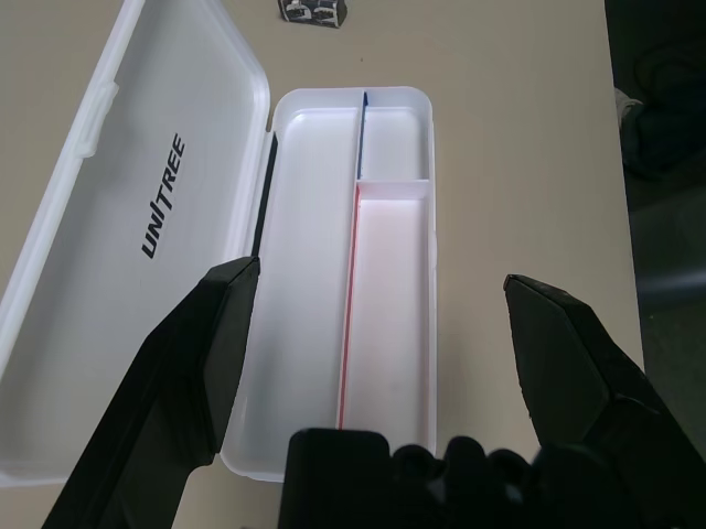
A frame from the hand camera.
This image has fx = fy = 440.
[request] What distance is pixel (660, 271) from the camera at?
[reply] about 36.0 cm
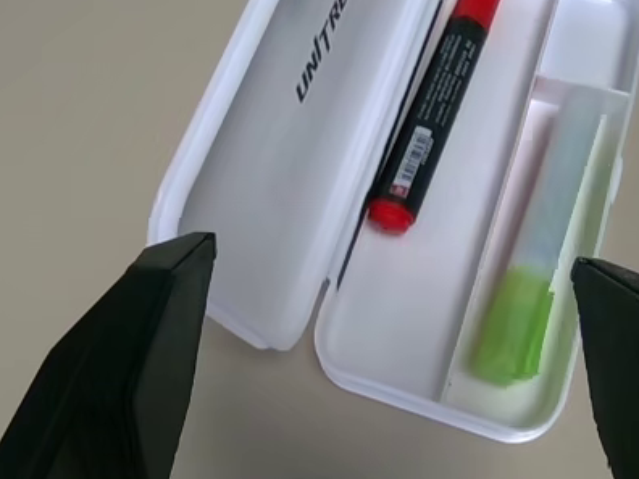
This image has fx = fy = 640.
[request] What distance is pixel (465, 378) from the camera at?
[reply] about 21.4 cm
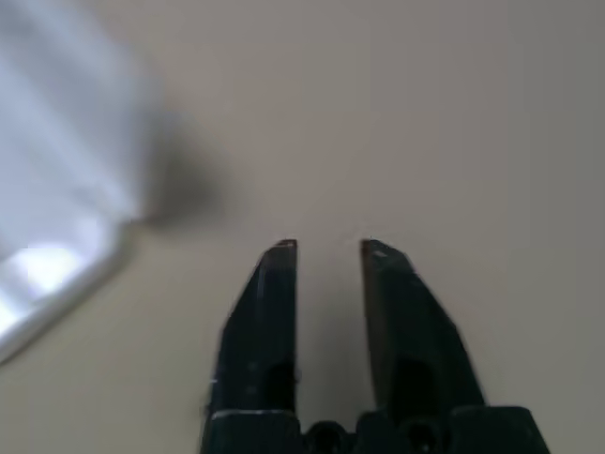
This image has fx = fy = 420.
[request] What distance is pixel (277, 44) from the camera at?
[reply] about 22.8 cm
